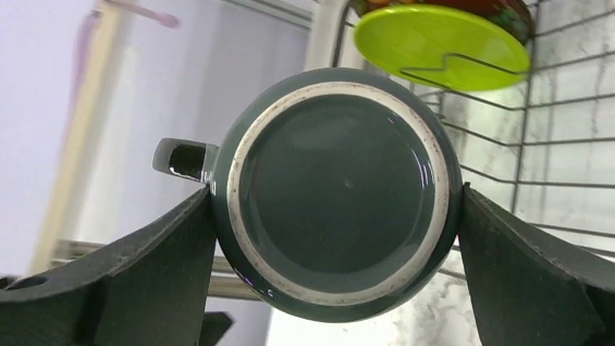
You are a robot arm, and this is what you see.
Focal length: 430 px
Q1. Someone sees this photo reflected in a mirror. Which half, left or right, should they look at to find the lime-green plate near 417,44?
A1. left

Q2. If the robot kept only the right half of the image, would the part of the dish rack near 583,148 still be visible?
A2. yes

